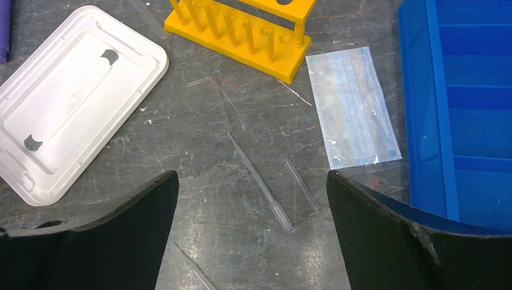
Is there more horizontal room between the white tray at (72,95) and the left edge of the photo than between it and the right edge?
No

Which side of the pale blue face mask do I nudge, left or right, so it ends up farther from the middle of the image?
Left

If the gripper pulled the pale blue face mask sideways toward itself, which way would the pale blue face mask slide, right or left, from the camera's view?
Left

